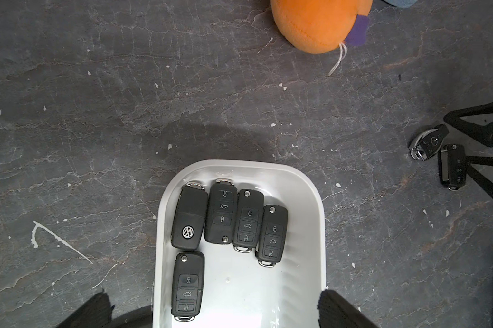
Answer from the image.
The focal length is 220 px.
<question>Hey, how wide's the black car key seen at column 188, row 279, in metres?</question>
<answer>0.032 m</answer>
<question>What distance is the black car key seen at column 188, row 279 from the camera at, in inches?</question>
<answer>9.0 in</answer>
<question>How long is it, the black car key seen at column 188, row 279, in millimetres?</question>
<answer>71 mm</answer>
